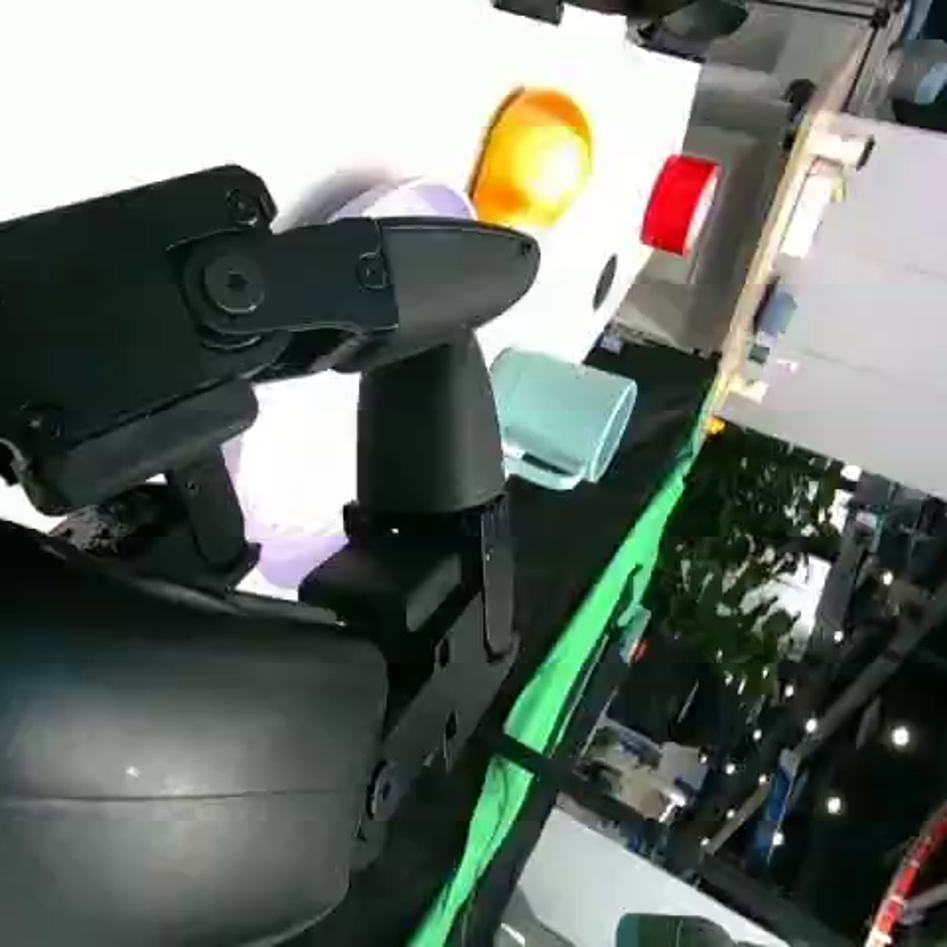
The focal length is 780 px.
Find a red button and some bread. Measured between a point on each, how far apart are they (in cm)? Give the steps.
Red button: at (679, 204), depth ~ 77.0 cm
Bread: at (535, 158), depth ~ 39.4 cm
Gap across the image ~ 23.8 cm
Depth gap = 77.0 - 39.4 = 37.6 cm
Distance = sqrt(gap across the image**2 + depth gap**2) = sqrt(23.8**2 + 37.6**2) = 44.5 cm
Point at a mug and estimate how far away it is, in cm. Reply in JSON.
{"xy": [569, 417], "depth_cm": 53.2}
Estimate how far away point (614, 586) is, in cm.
109.8
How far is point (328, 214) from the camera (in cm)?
31.6
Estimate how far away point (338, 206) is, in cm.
32.0
